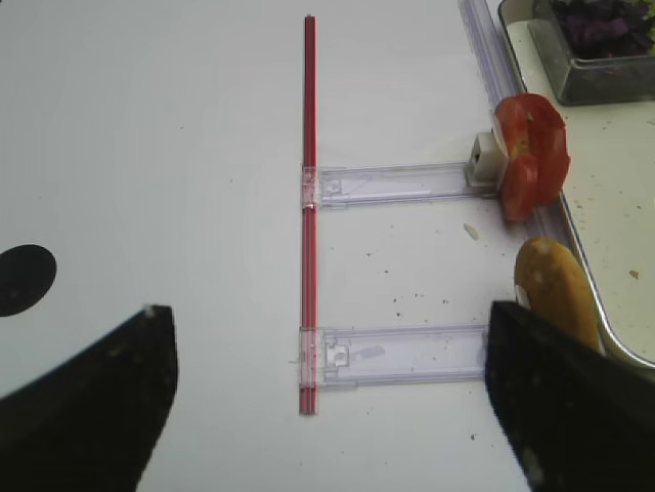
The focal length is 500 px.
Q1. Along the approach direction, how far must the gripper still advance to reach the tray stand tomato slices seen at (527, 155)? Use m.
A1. 0.210 m

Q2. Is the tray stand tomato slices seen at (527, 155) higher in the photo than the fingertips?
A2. yes

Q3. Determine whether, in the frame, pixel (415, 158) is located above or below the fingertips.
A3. above

